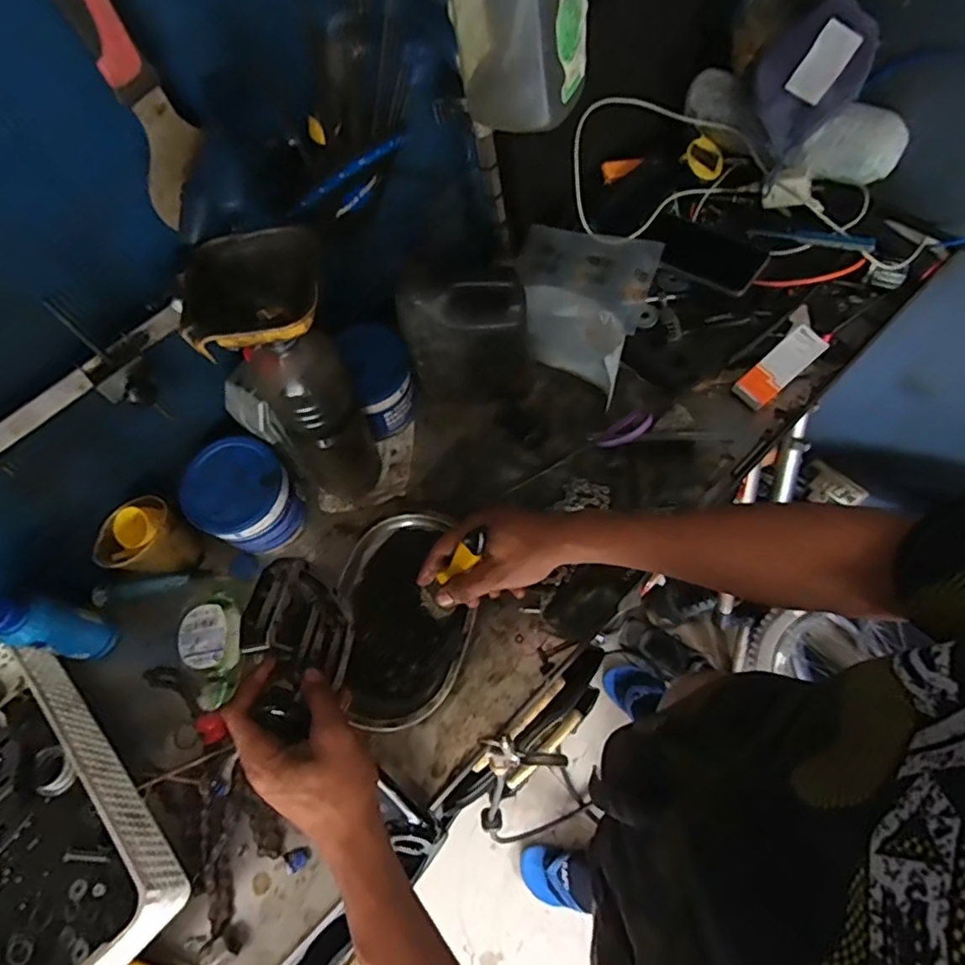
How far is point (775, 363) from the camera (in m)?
0.670
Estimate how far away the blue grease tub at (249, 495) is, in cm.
64.8
